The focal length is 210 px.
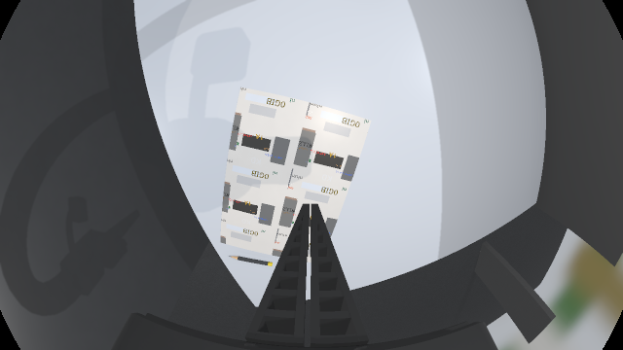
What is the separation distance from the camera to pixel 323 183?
35.0 centimetres

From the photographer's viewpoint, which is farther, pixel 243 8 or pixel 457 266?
pixel 457 266

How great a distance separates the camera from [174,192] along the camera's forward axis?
0.71 meters

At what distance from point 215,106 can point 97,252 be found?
48.4 cm

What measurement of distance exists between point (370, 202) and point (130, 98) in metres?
0.84

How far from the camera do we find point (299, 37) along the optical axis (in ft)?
0.89

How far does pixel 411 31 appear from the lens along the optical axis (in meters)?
0.27

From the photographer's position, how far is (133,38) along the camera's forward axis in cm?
51.5

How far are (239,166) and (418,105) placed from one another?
12.40 inches

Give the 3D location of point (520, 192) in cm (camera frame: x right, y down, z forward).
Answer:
(59.2, 5.1, 38.8)

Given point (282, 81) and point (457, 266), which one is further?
point (457, 266)

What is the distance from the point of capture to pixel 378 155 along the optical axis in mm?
338

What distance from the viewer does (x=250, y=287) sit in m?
0.43

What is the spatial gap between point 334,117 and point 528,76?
1.721 feet

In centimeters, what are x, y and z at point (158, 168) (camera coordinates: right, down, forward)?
(-57.2, -2.4, 64.5)

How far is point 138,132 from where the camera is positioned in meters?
0.56

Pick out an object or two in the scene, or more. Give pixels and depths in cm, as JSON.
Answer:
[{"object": "pencil", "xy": [252, 261], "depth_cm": 39.5}]

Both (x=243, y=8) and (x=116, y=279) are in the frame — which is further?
(x=116, y=279)
